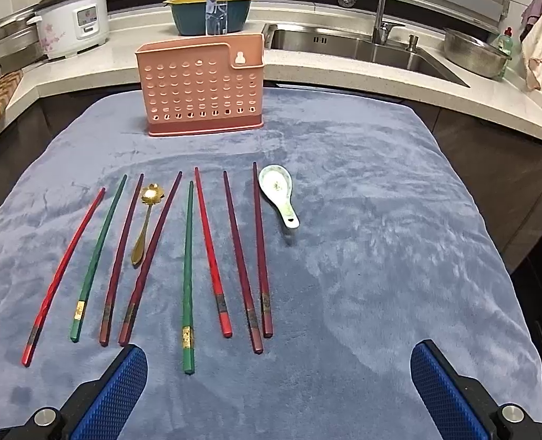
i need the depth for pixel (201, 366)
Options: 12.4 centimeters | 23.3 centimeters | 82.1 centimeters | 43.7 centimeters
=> 23.3 centimeters
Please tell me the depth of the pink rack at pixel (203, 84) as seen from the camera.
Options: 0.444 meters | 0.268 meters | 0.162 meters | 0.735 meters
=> 0.444 meters
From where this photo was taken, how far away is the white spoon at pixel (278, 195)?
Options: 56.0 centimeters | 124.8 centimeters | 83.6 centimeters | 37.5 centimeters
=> 37.5 centimeters
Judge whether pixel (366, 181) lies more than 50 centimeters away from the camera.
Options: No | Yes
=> No
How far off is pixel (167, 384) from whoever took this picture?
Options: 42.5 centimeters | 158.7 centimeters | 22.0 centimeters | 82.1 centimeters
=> 22.0 centimeters
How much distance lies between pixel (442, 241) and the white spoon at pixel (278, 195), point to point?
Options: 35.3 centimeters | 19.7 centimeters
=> 19.7 centimeters
